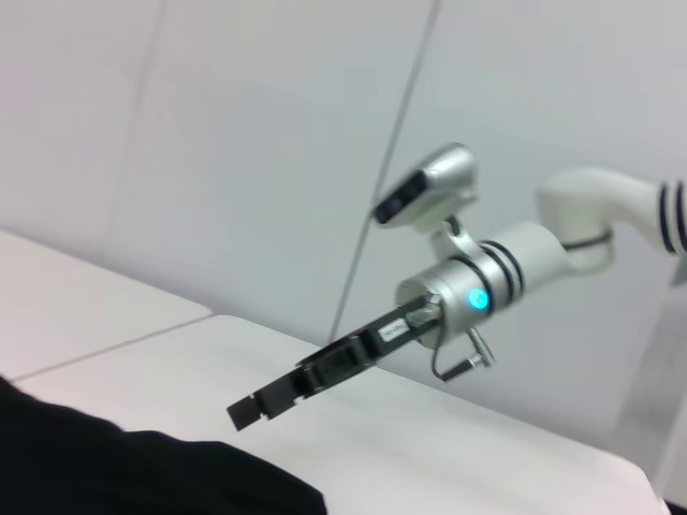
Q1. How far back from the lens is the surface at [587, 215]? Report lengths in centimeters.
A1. Roughly 56.1 centimeters

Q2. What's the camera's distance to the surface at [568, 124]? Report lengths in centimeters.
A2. Roughly 81.2 centimeters

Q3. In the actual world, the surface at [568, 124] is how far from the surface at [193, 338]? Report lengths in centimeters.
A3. Roughly 52.4 centimeters

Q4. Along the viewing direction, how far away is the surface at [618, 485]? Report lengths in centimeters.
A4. Roughly 69.5 centimeters

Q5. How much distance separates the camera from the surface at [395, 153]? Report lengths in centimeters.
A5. Roughly 86.3 centimeters

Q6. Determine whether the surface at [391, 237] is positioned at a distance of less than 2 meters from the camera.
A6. Yes

